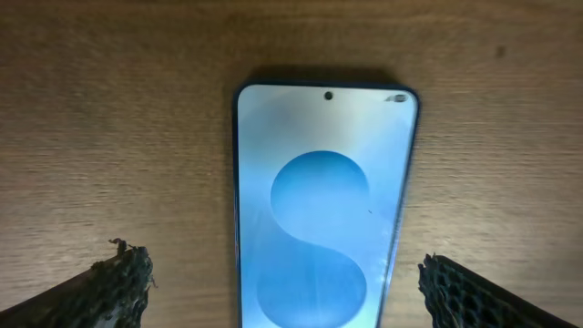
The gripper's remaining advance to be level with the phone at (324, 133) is 0.045 meters.
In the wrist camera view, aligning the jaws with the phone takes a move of 0.014 meters right and 0.030 meters up.
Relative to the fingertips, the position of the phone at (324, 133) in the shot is higher.
